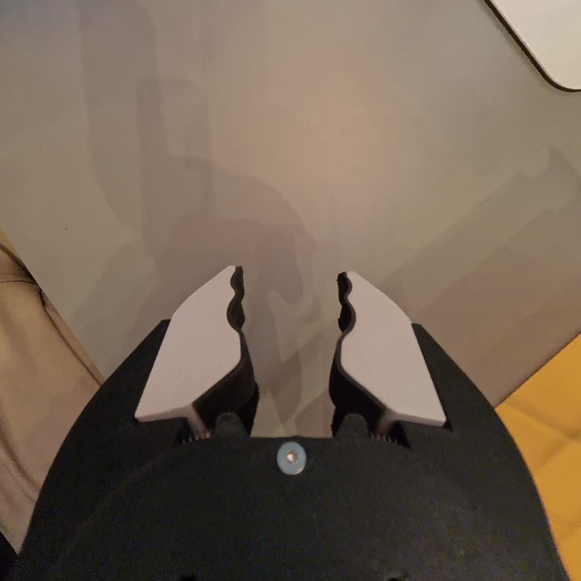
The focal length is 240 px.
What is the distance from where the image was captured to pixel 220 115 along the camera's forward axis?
186 millimetres

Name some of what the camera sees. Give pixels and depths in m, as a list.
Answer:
- plain grey tabletop (283,126): 0.187 m

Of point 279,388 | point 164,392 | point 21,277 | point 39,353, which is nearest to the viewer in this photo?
point 164,392

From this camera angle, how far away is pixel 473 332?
185 mm

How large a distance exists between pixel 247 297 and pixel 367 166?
136mm

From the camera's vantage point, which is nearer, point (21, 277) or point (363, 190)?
point (363, 190)

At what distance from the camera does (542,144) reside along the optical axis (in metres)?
0.193

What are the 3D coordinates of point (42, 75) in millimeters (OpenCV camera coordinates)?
(-185, -160, 182)

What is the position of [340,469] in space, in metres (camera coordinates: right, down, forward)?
(0.010, 0.035, 0.048)

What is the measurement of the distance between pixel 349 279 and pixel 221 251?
0.349 feet

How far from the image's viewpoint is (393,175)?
189 mm

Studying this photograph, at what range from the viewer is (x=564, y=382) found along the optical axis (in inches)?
6.33

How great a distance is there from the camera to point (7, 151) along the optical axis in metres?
0.178

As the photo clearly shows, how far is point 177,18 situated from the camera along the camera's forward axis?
18.7 centimetres

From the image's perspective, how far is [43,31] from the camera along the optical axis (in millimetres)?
183

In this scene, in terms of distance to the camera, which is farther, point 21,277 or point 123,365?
point 21,277

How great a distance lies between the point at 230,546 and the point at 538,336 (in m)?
0.249

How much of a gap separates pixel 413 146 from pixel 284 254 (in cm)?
13.2
